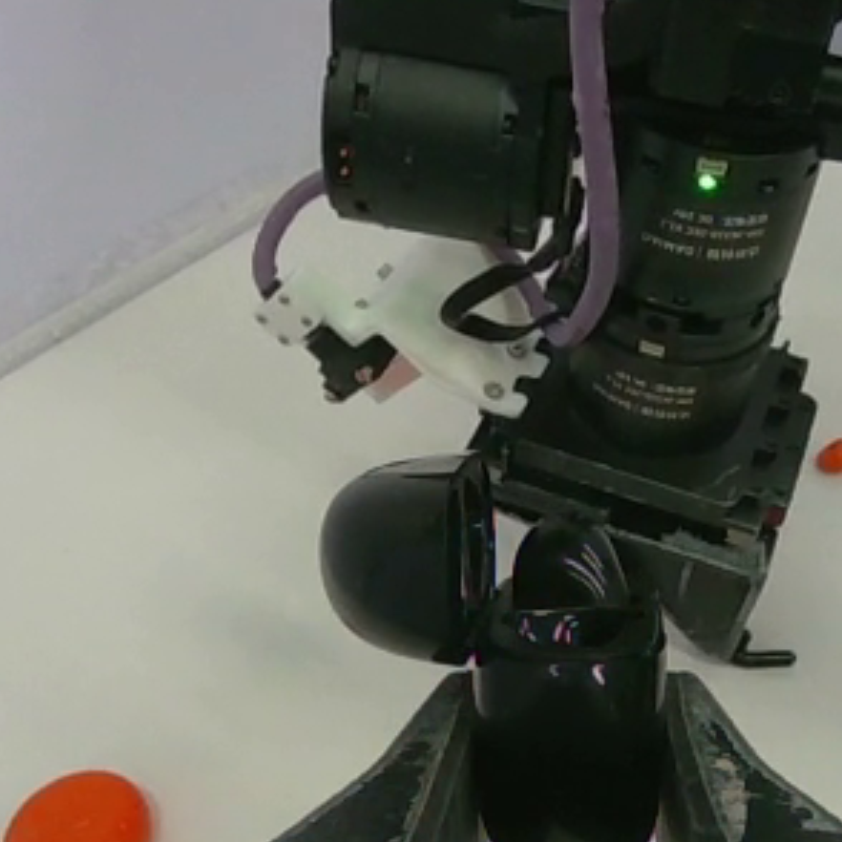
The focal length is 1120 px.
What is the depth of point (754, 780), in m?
0.105
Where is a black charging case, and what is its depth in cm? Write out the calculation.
Pixel: (568, 740)
Edge pixels: (401, 463), (651, 837)
Apparent span = √((651 − 401)² + (837 − 463)²) = 450 px
Physical span ≈ 5.0 cm
Distance = focal length × physical span / apparent span = 1120 × 5.0 / 450 = 12.4 cm
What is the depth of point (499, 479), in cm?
34.7
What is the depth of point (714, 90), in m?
0.237
